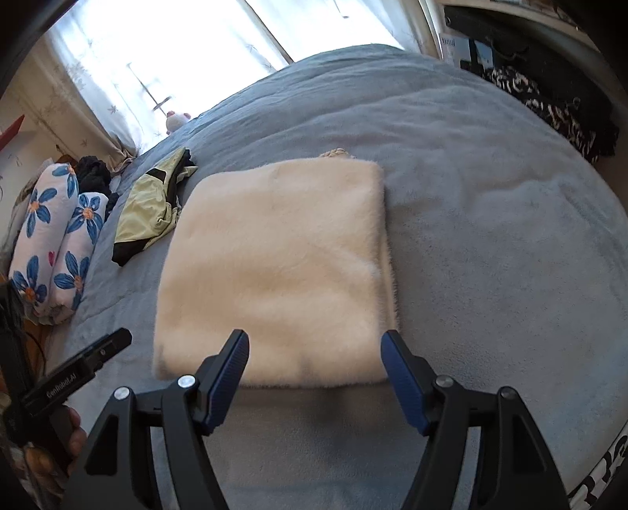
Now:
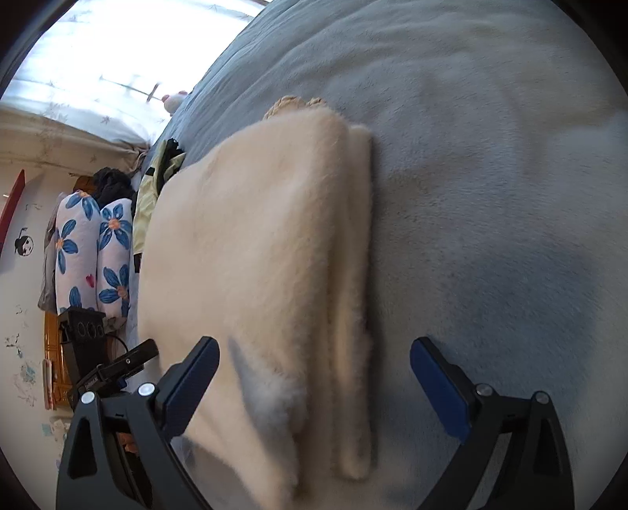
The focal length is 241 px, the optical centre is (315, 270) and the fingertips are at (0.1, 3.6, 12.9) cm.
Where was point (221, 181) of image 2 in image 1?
[291, 182]
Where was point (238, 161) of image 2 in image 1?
[304, 174]
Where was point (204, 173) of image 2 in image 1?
[270, 175]
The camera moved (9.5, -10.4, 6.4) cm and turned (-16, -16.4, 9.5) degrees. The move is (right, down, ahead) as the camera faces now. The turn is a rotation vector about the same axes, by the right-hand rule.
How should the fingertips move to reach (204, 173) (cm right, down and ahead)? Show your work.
Same point in image 1: (270, 175)
Lens distortion: too large to triangulate
Estimated depth ≈ 18.3 cm
Right of the camera ≈ -9.7 cm
Down from the camera ≈ -8.5 cm
Offset = (right, down, depth) - fingertips = (-9.7, -8.5, 18.3) - (0.1, 3.6, 12.9) = (-9.8, -12.1, 5.4) cm
Is that point where the fingertips would close? no
